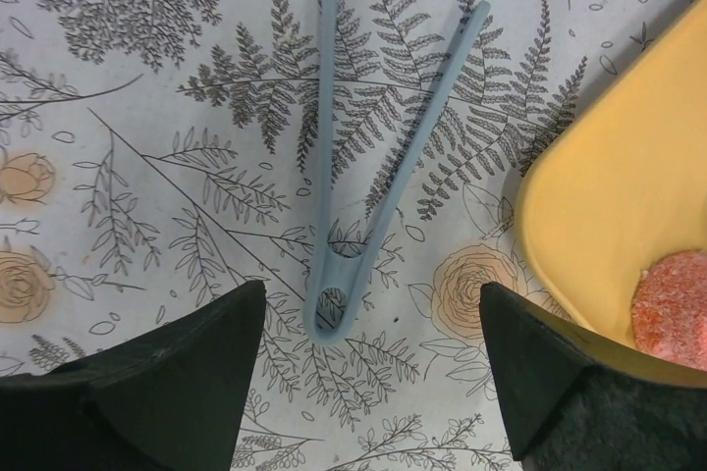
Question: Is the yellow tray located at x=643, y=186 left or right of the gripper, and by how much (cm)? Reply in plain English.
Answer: The arm's lateral step to align the jaws with the yellow tray located at x=643, y=186 is 11.3 centimetres right.

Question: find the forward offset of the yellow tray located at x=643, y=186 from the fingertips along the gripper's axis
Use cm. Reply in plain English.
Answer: In the pointing direction, the distance still to close between the jaws and the yellow tray located at x=643, y=186 is 4.8 centimetres.

